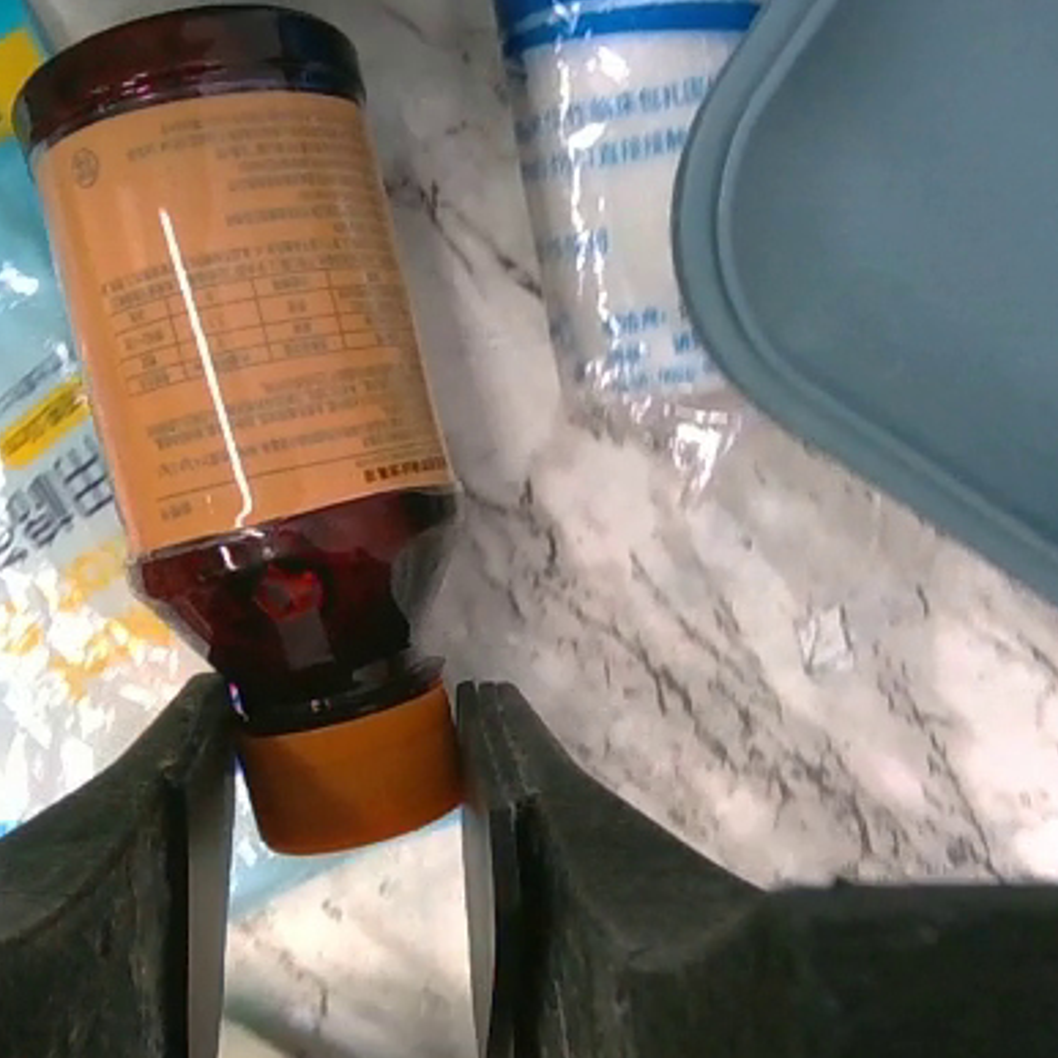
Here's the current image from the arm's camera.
Query: Can you tell whether the brown bottle is broader than 2 inches?
Result: no
Query: depth of the brown bottle
[inches] Tell me briefly.
Result: 4.7 inches or so.
Query: Along whichever side is longest, how long is the brown bottle? [inches] Tell me briefly.
Result: Approximately 3.8 inches.
